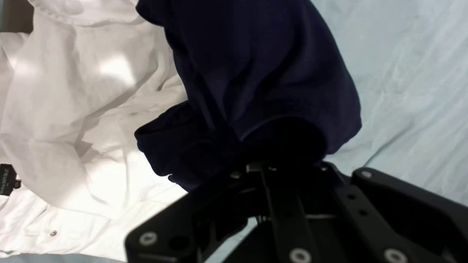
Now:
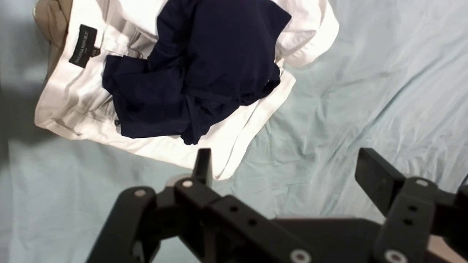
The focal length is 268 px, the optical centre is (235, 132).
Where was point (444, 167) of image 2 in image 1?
hidden
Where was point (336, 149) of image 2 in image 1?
hidden
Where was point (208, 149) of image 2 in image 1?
moved
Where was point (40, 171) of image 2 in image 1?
out of view
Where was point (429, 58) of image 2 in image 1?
[398, 127]
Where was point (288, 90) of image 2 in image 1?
hidden
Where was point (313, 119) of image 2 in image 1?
hidden
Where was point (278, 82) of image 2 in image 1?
hidden
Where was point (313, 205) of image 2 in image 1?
out of view
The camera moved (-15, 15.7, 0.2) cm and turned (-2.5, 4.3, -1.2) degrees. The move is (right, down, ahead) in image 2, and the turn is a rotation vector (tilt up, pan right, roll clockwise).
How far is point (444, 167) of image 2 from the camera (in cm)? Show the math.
Match in image 1: hidden, so can't triangulate
Depth ~ 101.3 cm
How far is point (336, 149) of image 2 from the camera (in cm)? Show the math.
Match in image 1: hidden, so can't triangulate
Depth ~ 73.2 cm
